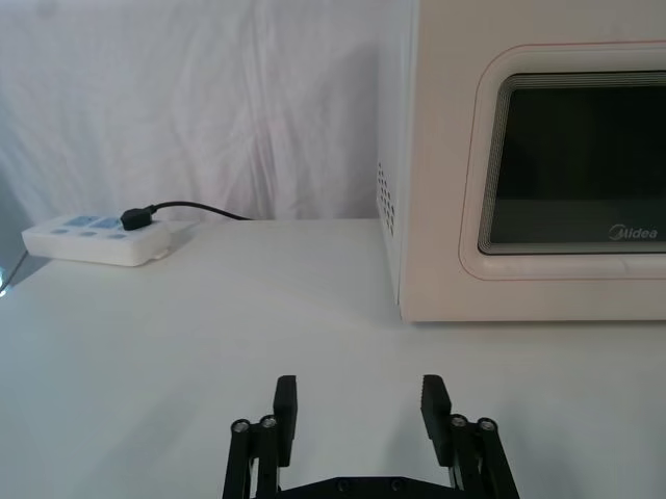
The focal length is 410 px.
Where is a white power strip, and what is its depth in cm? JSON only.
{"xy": [99, 239], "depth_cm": 46.9}
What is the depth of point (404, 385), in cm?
28.6
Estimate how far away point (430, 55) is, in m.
0.245
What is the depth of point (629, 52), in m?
0.243
